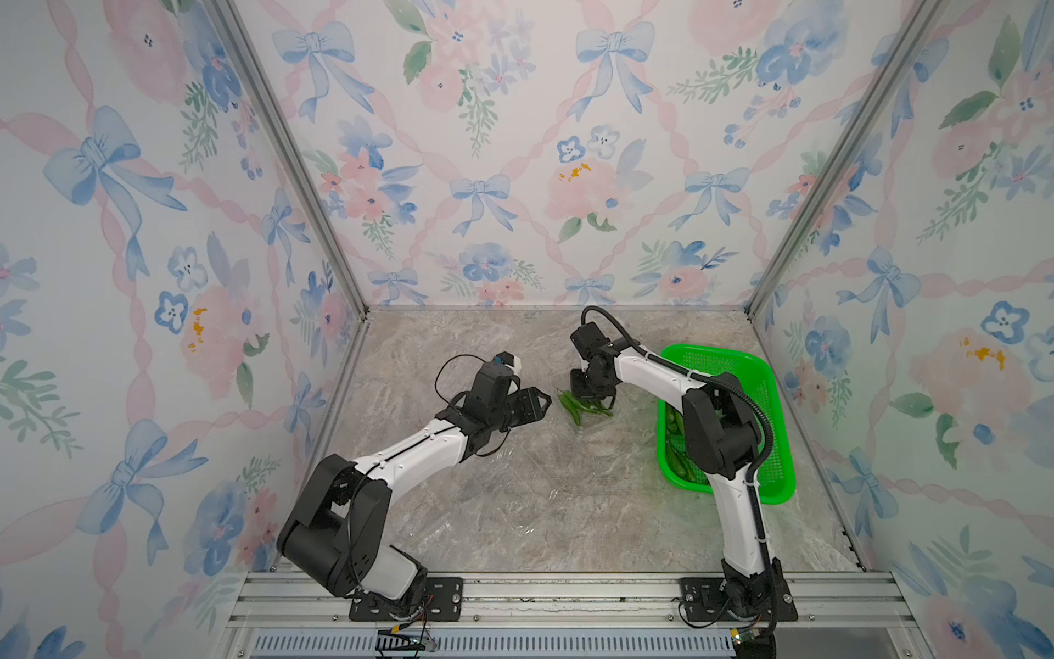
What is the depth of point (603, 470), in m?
0.92
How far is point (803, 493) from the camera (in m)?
0.89
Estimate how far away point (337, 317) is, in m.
1.14
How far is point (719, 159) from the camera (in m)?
0.93
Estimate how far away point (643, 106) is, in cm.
84.4
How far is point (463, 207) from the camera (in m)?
1.01
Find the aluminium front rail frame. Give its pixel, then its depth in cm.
(493, 604), 76.4 cm
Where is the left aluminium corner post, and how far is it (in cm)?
(248, 45), 74.0 cm
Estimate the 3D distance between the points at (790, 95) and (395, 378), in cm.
108.3
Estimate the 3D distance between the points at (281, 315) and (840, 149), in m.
1.25
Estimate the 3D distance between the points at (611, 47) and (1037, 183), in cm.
67.0
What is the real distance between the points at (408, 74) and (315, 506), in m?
0.79
